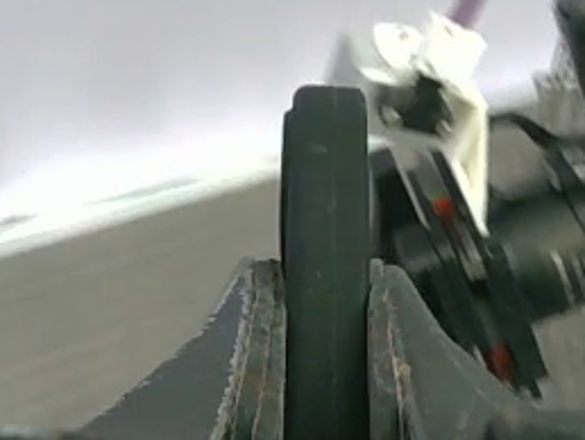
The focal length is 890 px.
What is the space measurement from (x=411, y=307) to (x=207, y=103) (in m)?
0.659

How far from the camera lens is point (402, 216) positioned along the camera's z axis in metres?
0.340

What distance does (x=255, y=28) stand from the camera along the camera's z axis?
28.81 inches

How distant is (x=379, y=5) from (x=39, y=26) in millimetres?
290

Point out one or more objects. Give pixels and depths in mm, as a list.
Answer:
- dark slab (325, 193): 134 mm

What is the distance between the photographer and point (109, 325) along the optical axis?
65.0cm

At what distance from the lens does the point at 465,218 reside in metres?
0.314

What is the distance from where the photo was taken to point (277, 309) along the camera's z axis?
0.119 metres

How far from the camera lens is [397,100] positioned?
0.977 feet

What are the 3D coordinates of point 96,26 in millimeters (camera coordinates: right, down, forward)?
(-146, -146, 671)

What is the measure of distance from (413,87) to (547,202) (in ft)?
0.255

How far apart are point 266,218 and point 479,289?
426mm

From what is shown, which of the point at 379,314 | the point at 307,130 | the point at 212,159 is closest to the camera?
the point at 379,314

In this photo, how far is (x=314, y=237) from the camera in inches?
5.14

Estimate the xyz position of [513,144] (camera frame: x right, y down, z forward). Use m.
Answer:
(0.199, -0.068, 0.786)

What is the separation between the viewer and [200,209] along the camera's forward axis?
29.07 inches

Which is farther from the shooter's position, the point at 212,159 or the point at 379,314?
the point at 212,159

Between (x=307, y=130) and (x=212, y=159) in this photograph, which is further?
(x=212, y=159)
